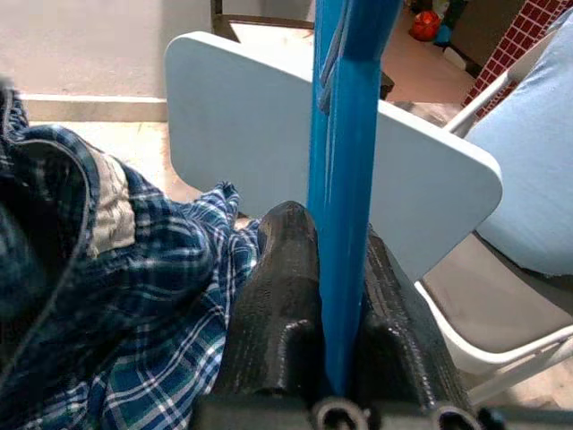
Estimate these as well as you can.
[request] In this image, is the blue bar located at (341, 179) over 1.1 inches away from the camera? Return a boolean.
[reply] true
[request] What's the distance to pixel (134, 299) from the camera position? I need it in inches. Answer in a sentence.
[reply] I'd say 5.4 inches.
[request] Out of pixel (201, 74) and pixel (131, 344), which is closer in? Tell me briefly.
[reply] pixel (131, 344)
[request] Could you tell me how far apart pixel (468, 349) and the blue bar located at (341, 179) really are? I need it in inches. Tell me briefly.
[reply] Approximately 19.2 inches.
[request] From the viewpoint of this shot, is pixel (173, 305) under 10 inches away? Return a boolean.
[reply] true
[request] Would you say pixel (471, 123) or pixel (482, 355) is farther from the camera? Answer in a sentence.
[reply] I'd go with pixel (471, 123).
